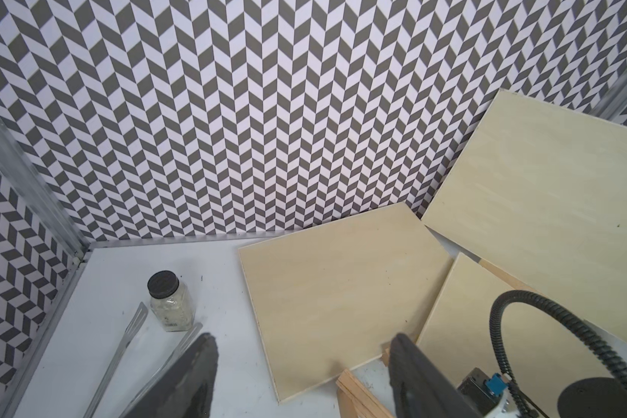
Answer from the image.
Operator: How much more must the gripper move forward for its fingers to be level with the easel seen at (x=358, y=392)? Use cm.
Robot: 16.3cm
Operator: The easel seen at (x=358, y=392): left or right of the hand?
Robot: right
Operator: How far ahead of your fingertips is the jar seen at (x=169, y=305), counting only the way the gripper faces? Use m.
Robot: 0.249m
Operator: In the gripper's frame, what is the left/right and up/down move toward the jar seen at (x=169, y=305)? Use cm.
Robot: left: 18.4cm, then down: 22.1cm
